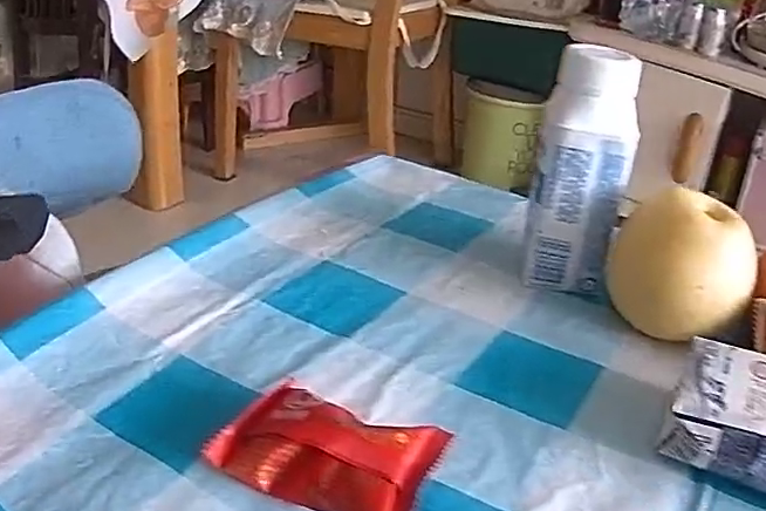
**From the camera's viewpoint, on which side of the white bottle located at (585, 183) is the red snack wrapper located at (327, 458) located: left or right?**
left

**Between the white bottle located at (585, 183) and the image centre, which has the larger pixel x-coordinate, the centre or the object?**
the object

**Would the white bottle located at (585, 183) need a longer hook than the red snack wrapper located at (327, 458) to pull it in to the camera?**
yes

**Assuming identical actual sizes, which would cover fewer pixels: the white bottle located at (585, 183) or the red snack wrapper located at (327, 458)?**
the white bottle

